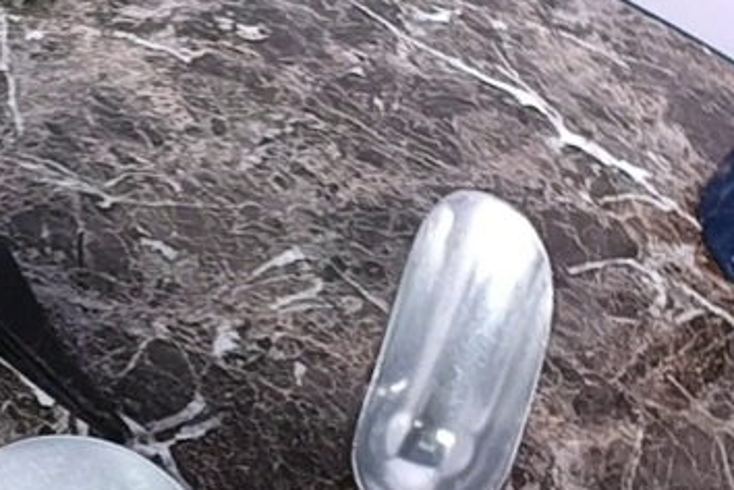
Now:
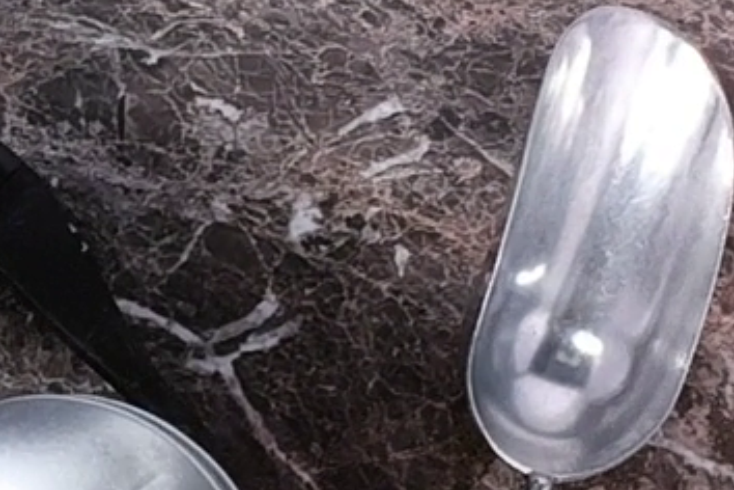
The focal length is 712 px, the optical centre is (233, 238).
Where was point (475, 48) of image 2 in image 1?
[361, 210]
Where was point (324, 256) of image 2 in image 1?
[240, 368]
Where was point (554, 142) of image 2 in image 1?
[420, 287]
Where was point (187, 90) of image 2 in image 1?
[134, 231]
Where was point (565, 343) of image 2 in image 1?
[424, 435]
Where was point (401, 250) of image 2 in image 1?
[299, 365]
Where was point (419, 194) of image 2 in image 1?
[314, 323]
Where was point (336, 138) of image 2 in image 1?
[251, 277]
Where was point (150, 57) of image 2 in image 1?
[104, 201]
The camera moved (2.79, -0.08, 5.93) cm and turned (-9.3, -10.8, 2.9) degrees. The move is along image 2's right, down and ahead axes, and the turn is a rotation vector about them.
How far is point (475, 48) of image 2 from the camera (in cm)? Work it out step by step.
In image 1: (361, 210)
Lens distortion: too large to triangulate
Estimated depth ≈ 22.4 cm
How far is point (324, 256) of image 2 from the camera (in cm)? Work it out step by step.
In image 1: (240, 368)
Lens distortion: small
With the camera's turn undone = (240, 368) rotated by (9.3, 10.8, -2.9) degrees = (379, 248)
Shift in x = 379 - 324 = 55 px
Pixels from centre = 379 - 233 = 146 px
Depth = (focal length × move right - pixels from centre × move ahead) / shift = (712 × 2.79 - 146 × 5.93) / 55 = (1986.48 - 865.78) / 55 = 1120.7 / 55 = 20.4 cm
